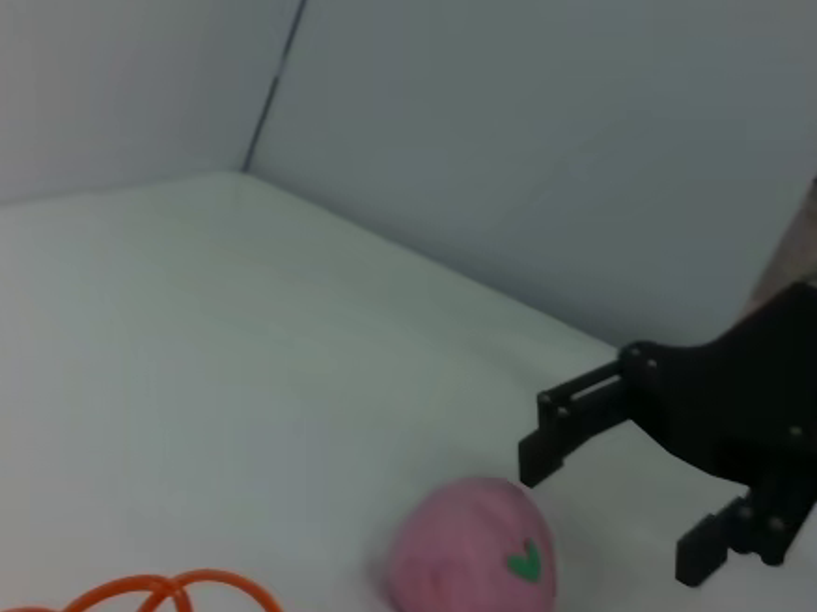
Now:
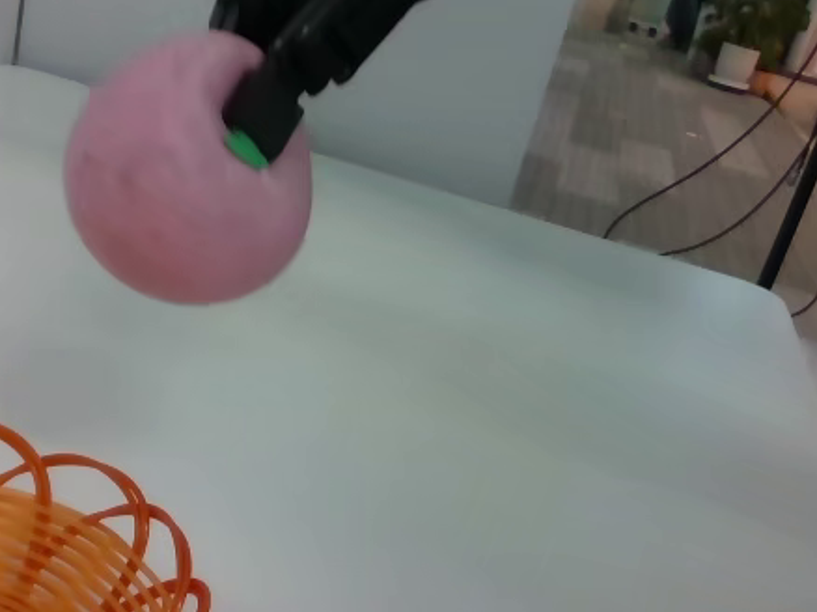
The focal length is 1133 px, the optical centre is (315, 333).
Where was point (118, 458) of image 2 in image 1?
out of view
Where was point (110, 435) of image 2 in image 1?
[326, 588]
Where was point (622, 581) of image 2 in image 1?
out of view
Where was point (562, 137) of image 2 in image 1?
hidden
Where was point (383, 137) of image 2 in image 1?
[585, 294]
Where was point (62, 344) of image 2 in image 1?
[282, 480]
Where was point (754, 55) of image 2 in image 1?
out of view
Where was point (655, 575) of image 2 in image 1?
out of view
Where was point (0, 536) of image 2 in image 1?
out of view
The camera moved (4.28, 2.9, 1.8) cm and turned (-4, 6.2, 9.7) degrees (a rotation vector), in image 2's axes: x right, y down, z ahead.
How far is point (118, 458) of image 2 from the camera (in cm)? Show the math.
Same point in image 1: out of view, so can't triangulate
Estimated depth ≈ 37.6 cm
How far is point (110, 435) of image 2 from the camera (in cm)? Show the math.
Same point in image 1: (326, 588)
Lens distortion: small
With the camera's turn undone = (326, 588) rotated by (4, -6.2, -9.7) degrees = (240, 512)
Disparity in x = 240 − 110 = 130 px
Pixels from centre = 240 − 315 = -75 px
Depth = (focal length × move right − pixels from centre × move ahead) ÷ disparity = (1133 × 4.28 − (-75) × 1.8) ÷ 130 = (4849.24 − (-135)) ÷ 130 = 4984.24 ÷ 130 = 38.3 cm
